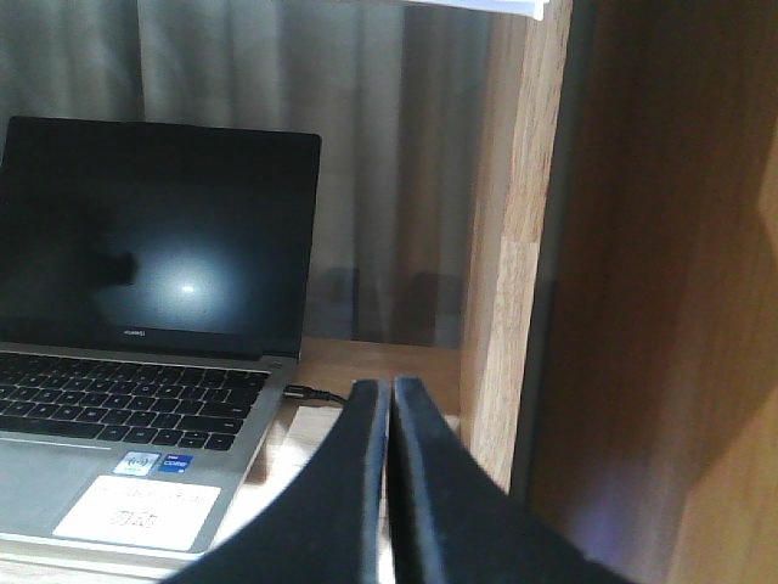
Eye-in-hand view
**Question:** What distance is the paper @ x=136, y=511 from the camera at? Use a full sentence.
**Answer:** The paper @ x=136, y=511 sits 35.3 cm from the camera.

